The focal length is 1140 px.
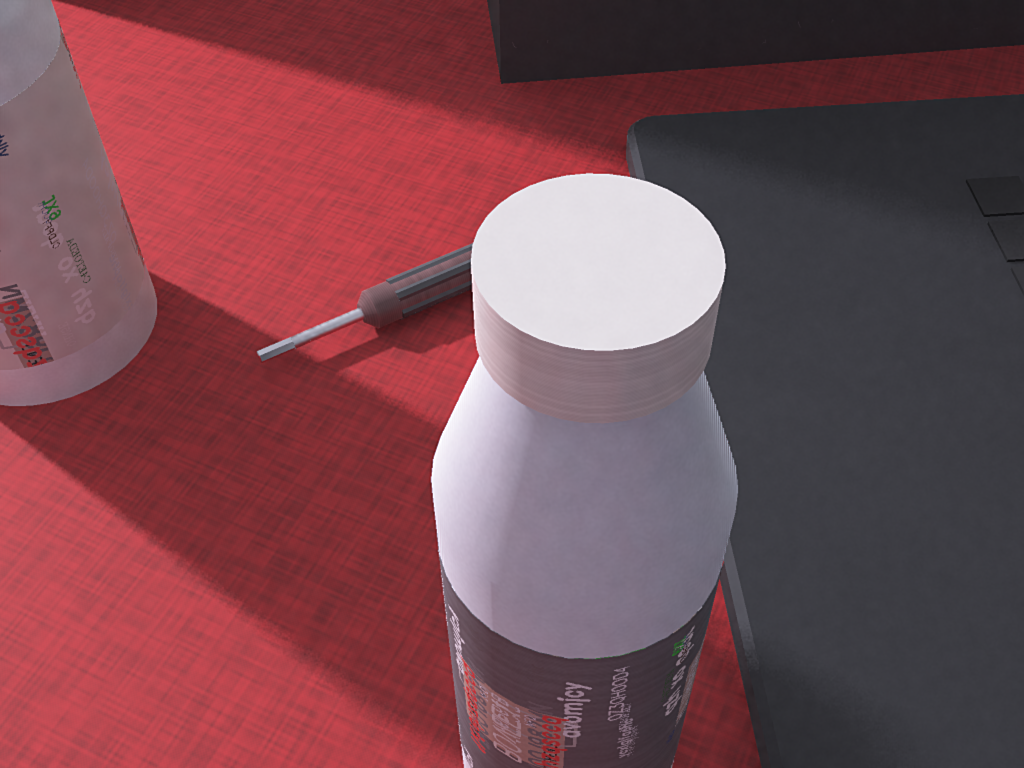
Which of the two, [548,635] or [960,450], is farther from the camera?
[960,450]

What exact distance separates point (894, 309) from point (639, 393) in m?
0.20

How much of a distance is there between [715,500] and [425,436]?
6.02 inches

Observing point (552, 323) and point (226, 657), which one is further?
point (226, 657)

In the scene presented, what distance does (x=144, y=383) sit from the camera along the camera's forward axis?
12.37 inches

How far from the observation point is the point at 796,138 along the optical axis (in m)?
0.36

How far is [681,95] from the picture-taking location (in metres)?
0.40

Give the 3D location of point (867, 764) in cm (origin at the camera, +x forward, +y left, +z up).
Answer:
(23.2, -7.2, -7.7)

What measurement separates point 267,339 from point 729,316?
0.13m

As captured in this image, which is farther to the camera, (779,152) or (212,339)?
(779,152)

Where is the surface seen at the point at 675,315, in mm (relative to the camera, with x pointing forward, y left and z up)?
(129, -18, 8)

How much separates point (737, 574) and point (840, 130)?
0.17 metres

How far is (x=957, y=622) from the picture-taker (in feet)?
0.83

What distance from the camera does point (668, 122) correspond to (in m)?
0.37

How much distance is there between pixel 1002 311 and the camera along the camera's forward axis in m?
0.31

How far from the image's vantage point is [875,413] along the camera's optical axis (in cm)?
28.9

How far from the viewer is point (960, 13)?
0.40 metres
